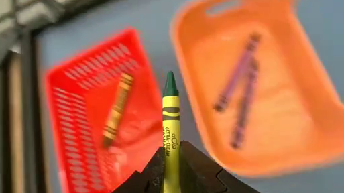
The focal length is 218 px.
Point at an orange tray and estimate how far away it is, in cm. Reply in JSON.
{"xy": [261, 85], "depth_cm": 21.8}
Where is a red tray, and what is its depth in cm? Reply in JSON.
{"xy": [93, 125], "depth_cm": 27.3}
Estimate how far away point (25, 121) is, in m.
0.30
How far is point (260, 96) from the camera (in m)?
0.22
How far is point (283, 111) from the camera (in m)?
0.21
